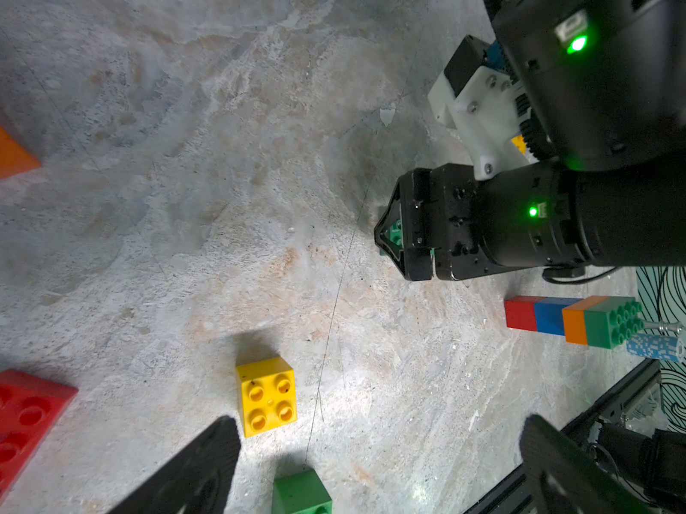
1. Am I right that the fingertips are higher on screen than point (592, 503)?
Yes.
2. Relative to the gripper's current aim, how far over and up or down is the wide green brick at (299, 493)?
56 mm left; 140 mm down.
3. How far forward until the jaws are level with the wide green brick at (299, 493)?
50 mm.
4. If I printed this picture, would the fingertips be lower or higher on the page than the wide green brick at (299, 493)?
Higher.
